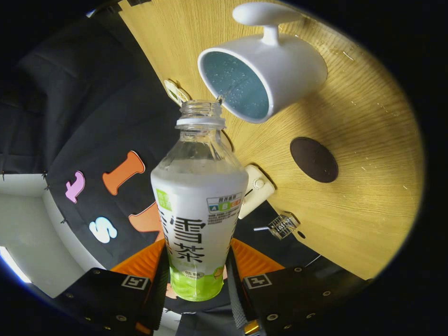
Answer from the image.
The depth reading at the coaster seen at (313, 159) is 227 millimeters.
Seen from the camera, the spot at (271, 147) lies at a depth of 329 millimeters.
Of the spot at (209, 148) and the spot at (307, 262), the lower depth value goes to the spot at (209, 148).
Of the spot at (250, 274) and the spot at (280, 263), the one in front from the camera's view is the spot at (250, 274).
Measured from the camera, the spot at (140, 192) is 763 millimeters away.
